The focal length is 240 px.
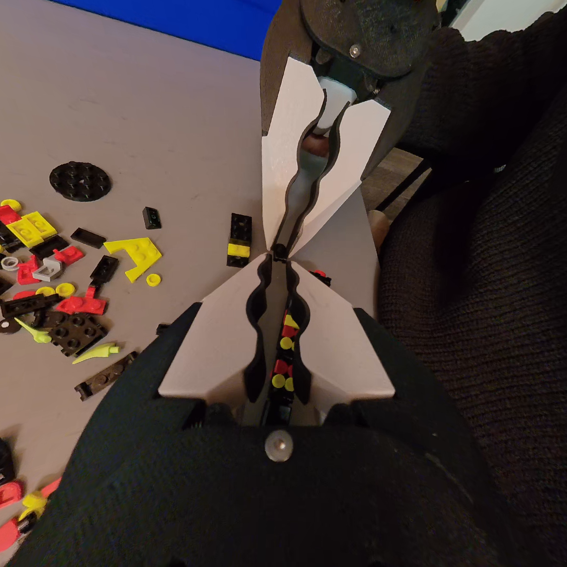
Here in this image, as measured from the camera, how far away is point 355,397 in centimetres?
6.4

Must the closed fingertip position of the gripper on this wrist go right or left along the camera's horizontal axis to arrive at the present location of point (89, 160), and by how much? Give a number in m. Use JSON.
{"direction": "left", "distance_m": 0.141}

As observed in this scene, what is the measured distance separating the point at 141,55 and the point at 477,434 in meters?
0.43

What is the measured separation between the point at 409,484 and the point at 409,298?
177mm

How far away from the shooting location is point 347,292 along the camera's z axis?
210 millimetres

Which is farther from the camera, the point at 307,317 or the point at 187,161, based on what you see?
the point at 187,161

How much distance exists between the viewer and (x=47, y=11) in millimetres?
217

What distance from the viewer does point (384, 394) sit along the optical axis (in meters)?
0.06

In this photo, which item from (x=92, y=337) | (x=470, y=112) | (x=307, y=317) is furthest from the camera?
(x=470, y=112)

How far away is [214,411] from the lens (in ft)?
0.19

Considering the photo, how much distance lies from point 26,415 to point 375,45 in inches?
9.89

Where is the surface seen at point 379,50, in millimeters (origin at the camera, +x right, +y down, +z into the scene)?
(51, -124, 127)

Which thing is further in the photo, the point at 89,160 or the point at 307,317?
the point at 89,160

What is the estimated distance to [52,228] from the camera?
0.14 m

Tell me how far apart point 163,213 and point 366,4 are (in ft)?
0.55

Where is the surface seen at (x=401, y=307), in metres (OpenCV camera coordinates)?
(0.097, 0.020, 0.195)

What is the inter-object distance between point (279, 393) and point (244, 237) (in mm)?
110

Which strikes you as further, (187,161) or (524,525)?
(187,161)

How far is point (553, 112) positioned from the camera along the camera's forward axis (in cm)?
17.9

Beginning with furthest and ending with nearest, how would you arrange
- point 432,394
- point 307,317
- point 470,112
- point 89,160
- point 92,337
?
point 470,112 → point 89,160 → point 92,337 → point 307,317 → point 432,394

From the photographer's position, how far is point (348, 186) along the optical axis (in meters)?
0.14

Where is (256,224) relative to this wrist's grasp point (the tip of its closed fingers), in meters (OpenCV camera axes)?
(-0.023, -0.037, 0.052)

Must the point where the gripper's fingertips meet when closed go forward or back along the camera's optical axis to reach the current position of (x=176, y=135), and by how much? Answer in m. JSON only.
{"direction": "forward", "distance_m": 0.060}

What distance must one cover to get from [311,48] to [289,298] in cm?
14.5

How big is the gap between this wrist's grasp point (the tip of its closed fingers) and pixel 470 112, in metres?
0.28

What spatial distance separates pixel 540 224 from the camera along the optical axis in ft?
0.53

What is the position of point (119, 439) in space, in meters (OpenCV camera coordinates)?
(-0.038, 0.036, 0.055)
